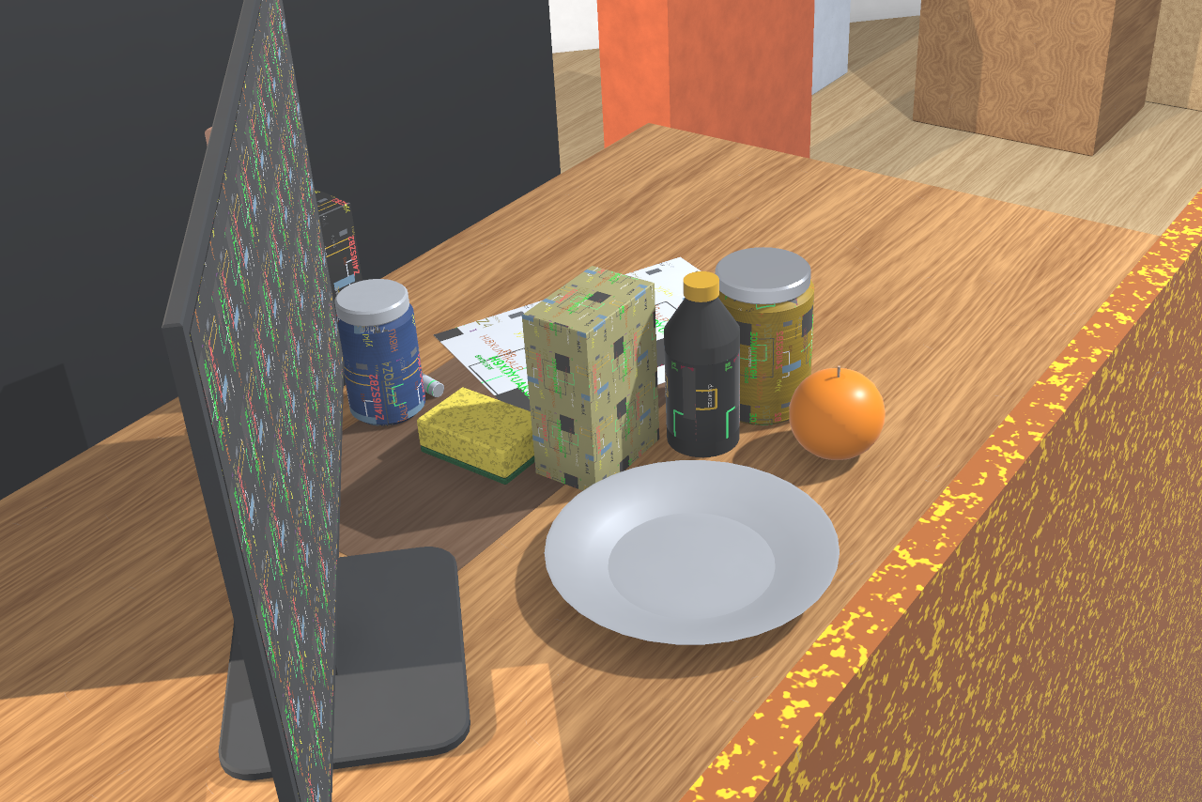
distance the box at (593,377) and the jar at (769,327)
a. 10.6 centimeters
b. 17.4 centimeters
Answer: b
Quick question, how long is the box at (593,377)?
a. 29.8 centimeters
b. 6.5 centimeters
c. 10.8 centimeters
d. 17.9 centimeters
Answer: d
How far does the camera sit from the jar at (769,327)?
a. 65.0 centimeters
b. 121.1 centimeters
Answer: b
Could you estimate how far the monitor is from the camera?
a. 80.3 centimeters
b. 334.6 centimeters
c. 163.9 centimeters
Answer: a
